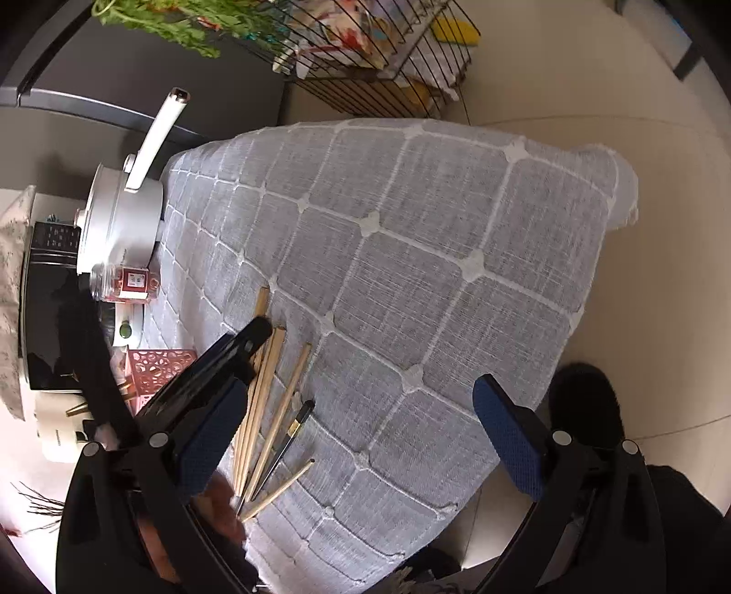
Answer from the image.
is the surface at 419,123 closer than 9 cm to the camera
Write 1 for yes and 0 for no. 0
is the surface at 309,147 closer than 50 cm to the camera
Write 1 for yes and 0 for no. 1
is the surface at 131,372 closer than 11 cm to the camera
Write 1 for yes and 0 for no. 0
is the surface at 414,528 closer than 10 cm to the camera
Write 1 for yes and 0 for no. 0
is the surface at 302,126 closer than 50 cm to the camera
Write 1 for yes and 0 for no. 1
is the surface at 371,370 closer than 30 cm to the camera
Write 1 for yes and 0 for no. 1
